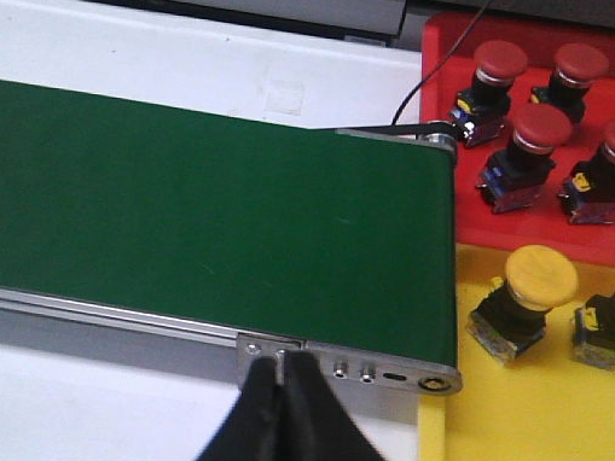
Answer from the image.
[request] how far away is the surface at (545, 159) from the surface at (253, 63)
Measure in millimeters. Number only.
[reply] 264
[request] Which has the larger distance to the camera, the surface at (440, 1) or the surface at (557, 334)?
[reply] surface at (440, 1)
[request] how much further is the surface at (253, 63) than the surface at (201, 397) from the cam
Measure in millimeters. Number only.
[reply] 186
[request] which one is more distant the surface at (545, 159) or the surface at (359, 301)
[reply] surface at (545, 159)
